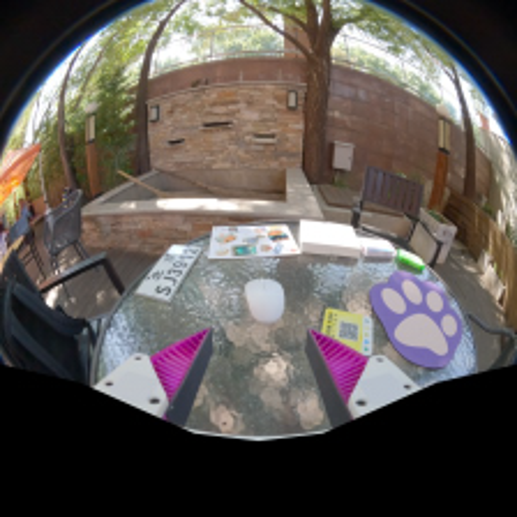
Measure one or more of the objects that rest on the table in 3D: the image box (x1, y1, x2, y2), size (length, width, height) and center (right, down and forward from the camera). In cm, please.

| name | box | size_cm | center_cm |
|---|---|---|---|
| white computer mouse | [245, 279, 284, 323] | [7.5, 6.1, 2.9] | [1.0, 6.9, 32.7] |

